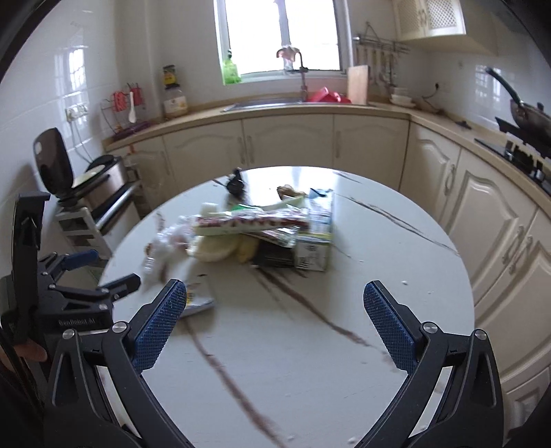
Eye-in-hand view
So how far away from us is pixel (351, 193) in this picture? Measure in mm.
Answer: 392 mm.
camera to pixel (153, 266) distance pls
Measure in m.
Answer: 0.281 m.
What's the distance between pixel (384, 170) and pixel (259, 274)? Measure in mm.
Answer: 1055 mm.
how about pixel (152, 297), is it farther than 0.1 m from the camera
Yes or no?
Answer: Yes.
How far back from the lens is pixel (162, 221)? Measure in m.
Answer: 0.376 m.
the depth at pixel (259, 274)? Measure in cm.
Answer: 26.1 cm.
